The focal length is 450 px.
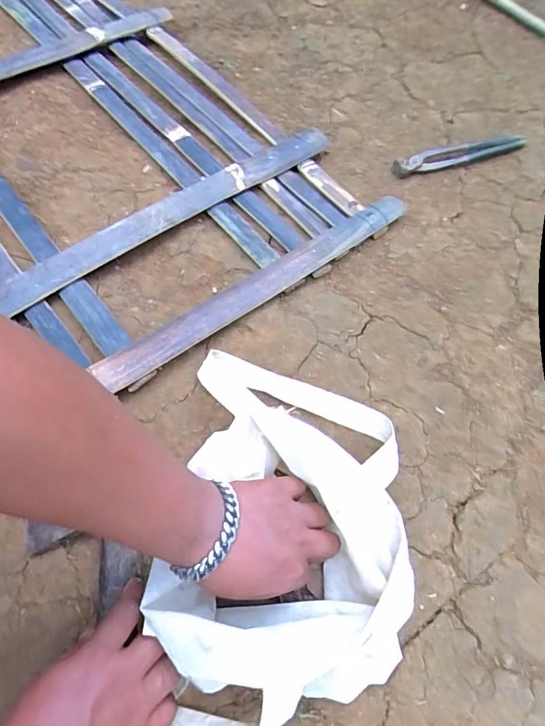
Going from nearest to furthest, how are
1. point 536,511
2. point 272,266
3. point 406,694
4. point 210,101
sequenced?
1. point 406,694
2. point 536,511
3. point 272,266
4. point 210,101

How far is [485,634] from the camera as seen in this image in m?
0.397

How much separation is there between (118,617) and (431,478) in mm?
315

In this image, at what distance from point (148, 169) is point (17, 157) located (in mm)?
197

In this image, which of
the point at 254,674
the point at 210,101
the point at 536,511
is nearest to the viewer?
the point at 254,674

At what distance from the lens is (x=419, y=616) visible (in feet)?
1.341

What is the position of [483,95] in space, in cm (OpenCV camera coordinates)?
(36.7, -46.4, 78.4)

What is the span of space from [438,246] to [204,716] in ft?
1.923

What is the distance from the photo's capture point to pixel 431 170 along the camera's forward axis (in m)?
0.691

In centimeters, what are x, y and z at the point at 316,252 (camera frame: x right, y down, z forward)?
(5.6, -14.1, 57.8)

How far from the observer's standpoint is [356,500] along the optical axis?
395 mm

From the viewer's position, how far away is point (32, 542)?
1.403 ft

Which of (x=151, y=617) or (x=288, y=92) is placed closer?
(x=151, y=617)

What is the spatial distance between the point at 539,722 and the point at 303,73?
3.021 feet

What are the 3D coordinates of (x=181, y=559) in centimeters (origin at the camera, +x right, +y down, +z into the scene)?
(-6.2, 13.5, 31.1)

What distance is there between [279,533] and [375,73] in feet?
2.622

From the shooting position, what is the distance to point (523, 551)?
43.1 cm

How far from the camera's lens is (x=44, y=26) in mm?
797

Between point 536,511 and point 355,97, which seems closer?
point 536,511

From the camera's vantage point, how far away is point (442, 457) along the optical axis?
0.477m

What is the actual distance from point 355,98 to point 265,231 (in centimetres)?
34.3

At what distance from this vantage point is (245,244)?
1.954 feet

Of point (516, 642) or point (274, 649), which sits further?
point (516, 642)
